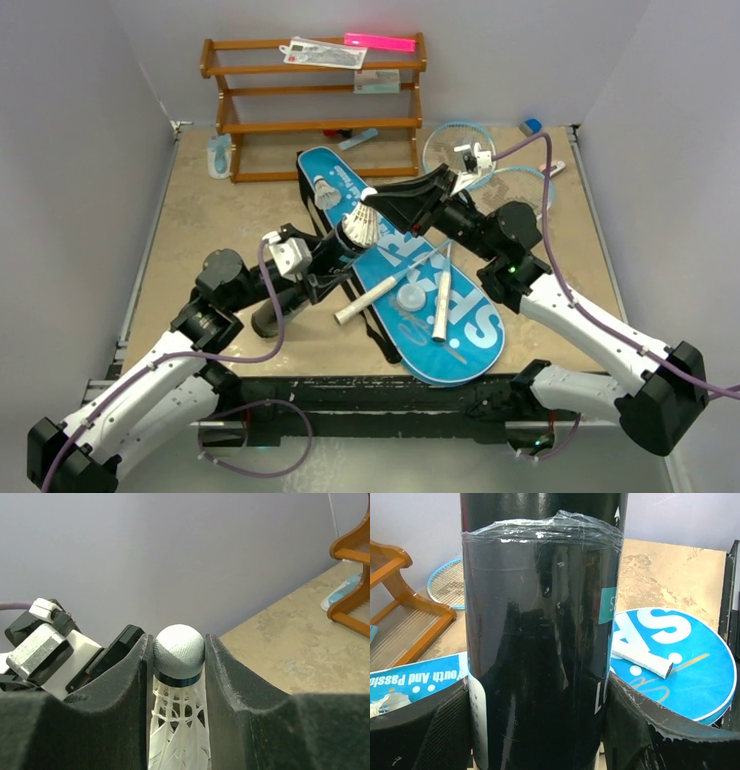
Give me the range from the camera to the white feather shuttlecock at (178, 653). I need it in centimeters.
13.4 centimetres
